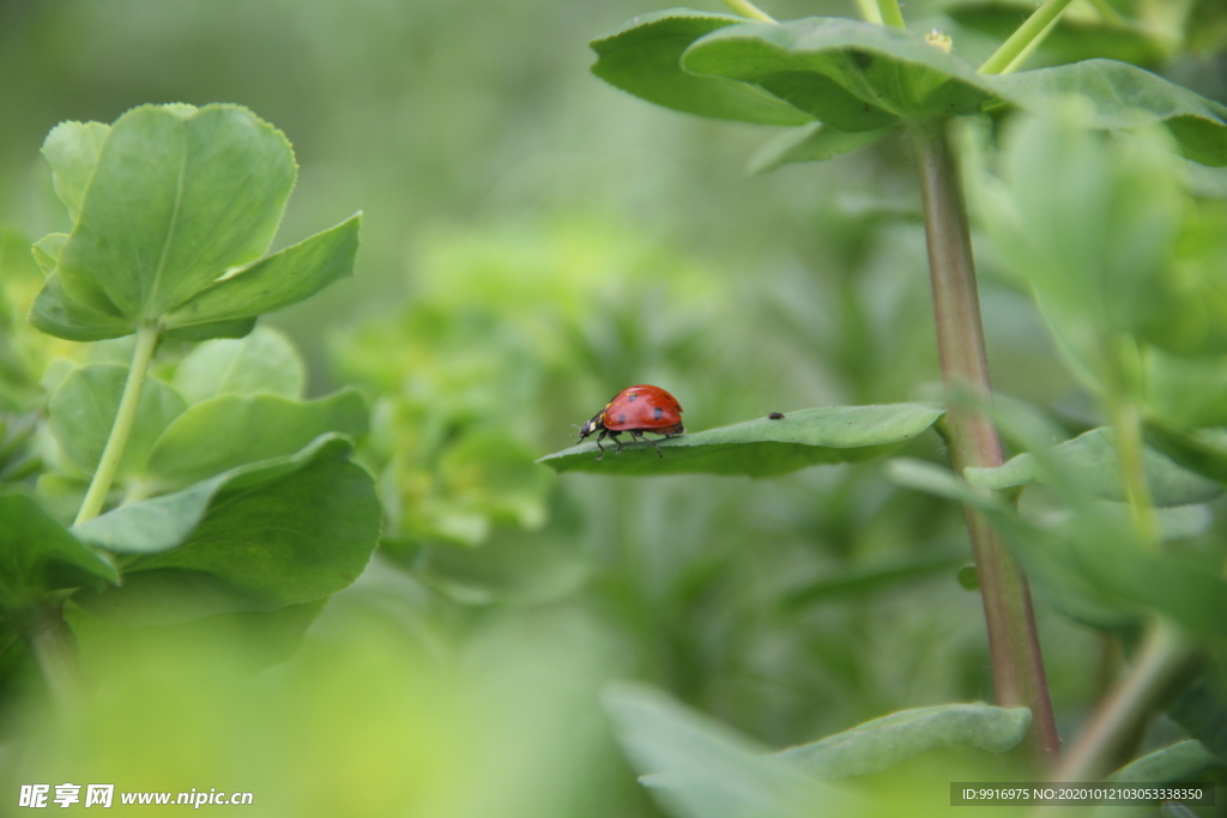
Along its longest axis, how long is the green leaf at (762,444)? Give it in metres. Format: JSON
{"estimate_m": 0.025}
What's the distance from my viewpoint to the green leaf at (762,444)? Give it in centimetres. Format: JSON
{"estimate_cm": 8.6}
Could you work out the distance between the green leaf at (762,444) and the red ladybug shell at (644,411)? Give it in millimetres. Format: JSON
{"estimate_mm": 24}
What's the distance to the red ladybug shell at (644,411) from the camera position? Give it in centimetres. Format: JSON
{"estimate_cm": 10.9}
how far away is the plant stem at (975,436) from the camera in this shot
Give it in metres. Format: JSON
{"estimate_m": 0.079}
